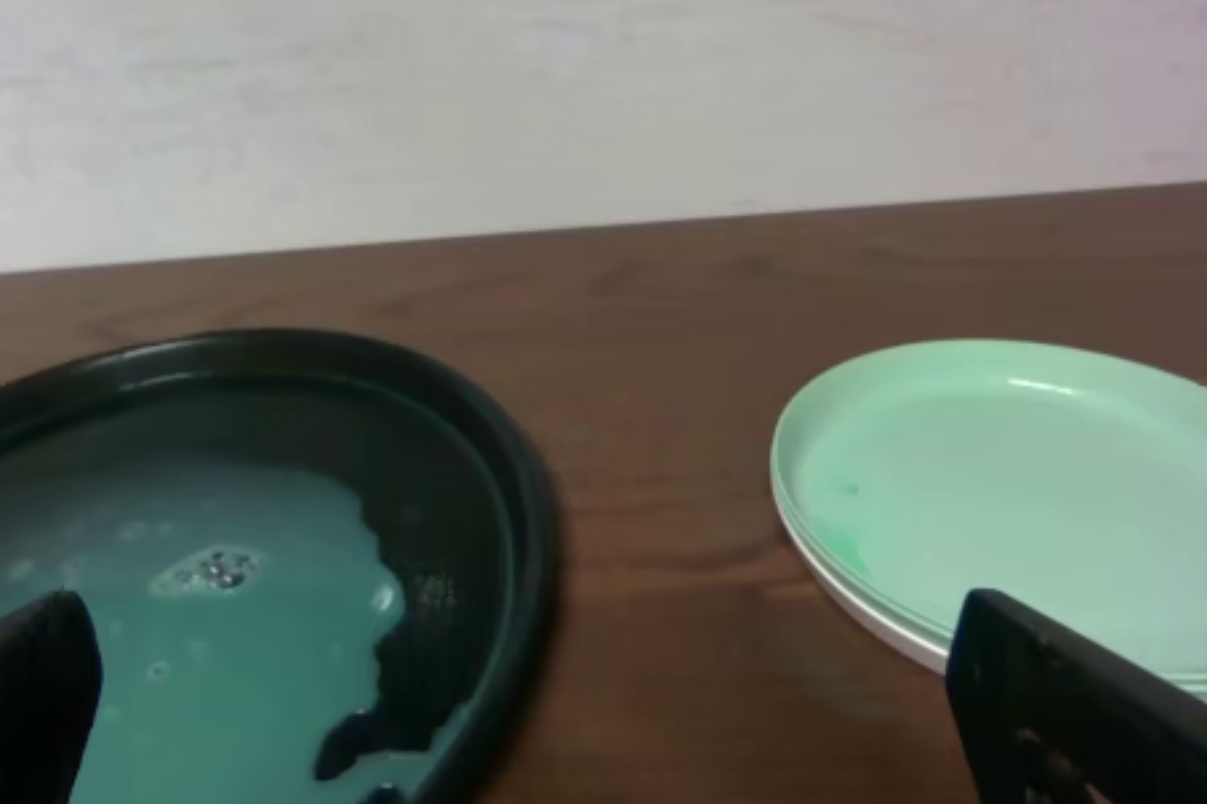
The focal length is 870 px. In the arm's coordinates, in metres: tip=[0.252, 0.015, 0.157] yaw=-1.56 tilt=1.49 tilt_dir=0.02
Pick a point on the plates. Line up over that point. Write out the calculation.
Plates: pixel (1077, 501)
Going straight down, the gripper lands: below the picture
Gap right in the picture ~ 0.192 m
Gap up in the picture ~ 0.190 m
Picture right, in the arm's axes = (cos(yaw), sin(yaw)) = (cos(-1.56), sin(-1.56)) = (0.011, -1.000)
Picture up, in the arm's axes = (-sin(yaw), cos(yaw)) = (1.000, 0.011)
Move = gap right * picture right + gap up * picture up = 0.192 * (0.011, -1.000) + 0.190 * (1.000, 0.011) = (0.192, -0.190) m
Goal = tip + move = (0.252, 0.015) + (0.192, -0.190) = (0.444, -0.175) m
Length of the move = sqrt(0.192**2 + (-0.190)**2) = 0.270 m
Lined up already (within 0.02 m)? 0.270 >= 0.02, so no
